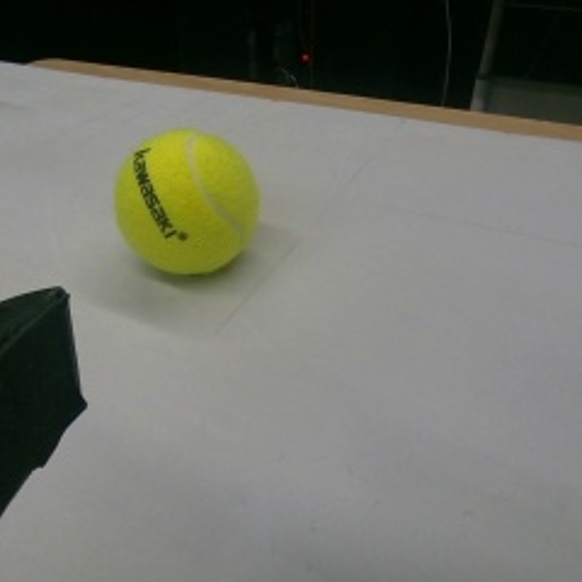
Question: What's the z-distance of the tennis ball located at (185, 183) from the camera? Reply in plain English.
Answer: It's about 0.212 m away.

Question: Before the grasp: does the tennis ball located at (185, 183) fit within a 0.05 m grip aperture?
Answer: no

